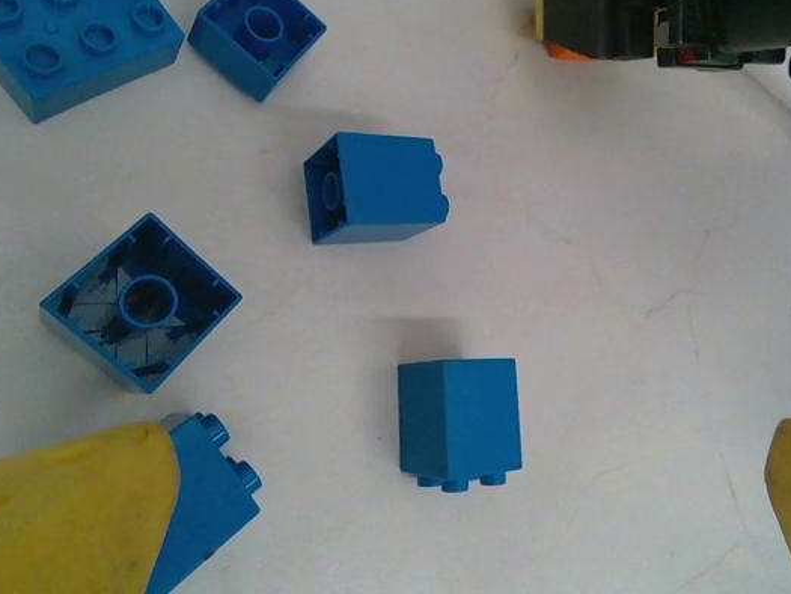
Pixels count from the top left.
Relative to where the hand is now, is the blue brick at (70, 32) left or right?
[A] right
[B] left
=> B
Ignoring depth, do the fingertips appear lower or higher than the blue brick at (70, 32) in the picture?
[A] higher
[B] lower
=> B
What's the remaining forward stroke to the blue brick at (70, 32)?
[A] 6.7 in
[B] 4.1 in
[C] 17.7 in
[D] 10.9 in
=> B
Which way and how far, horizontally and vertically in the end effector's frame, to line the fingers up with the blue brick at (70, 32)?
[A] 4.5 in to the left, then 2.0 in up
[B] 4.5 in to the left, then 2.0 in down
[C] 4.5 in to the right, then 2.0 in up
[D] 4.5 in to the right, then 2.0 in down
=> A
